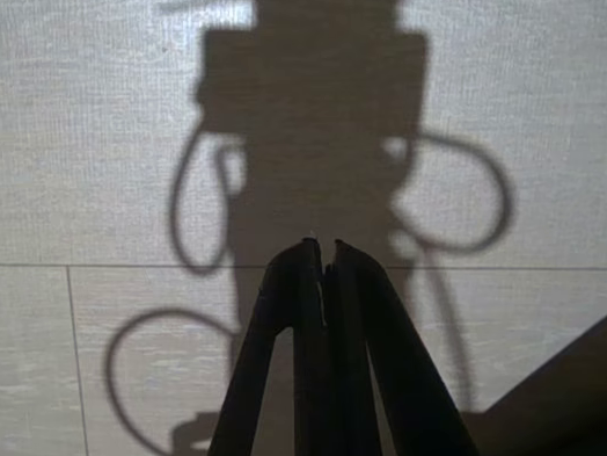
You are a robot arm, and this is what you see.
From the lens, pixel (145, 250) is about 47.5 cm away.
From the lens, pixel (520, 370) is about 50.9 cm away.
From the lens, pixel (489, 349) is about 50.5 cm away.
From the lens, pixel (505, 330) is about 50.1 cm away.
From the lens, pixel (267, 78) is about 44.9 cm away.
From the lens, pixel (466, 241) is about 48.3 cm away.
